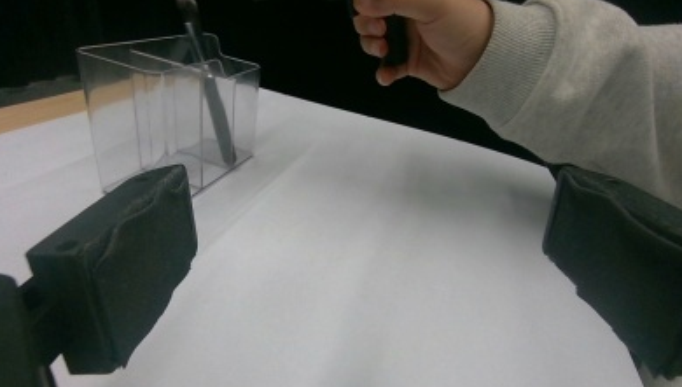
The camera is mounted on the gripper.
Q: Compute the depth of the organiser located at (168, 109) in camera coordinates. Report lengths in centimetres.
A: 23.9 centimeters
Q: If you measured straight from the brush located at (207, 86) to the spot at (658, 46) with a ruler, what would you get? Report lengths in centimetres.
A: 32.6 centimeters
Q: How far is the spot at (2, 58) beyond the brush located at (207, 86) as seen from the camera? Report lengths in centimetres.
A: 179.6 centimeters
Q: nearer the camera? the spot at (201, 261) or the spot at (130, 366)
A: the spot at (130, 366)
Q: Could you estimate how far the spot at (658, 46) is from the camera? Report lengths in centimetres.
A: 27.4 centimeters
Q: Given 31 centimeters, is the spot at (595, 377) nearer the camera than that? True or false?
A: true
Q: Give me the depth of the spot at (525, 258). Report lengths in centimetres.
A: 30.3 centimeters
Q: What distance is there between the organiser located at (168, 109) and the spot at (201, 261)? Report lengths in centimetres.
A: 9.8 centimeters
